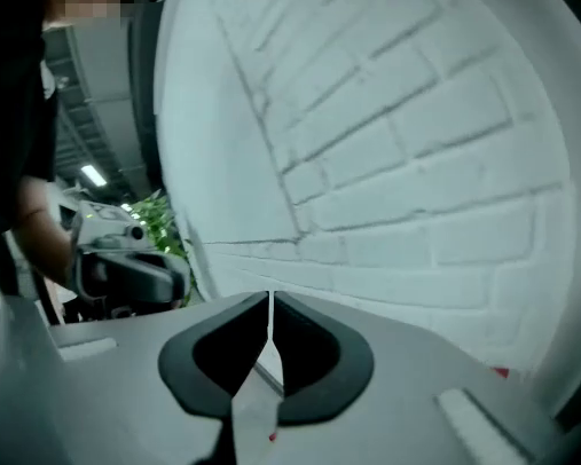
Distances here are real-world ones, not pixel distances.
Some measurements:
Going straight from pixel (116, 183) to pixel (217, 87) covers 3729 millimetres.
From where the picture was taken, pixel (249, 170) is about 402 millimetres away.
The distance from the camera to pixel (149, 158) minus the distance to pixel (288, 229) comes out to 1765 millimetres.
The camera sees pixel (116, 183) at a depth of 2329 millimetres.
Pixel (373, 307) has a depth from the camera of 269 millimetres.
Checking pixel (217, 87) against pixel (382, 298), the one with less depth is pixel (382, 298).
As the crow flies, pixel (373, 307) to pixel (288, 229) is 217 millimetres.
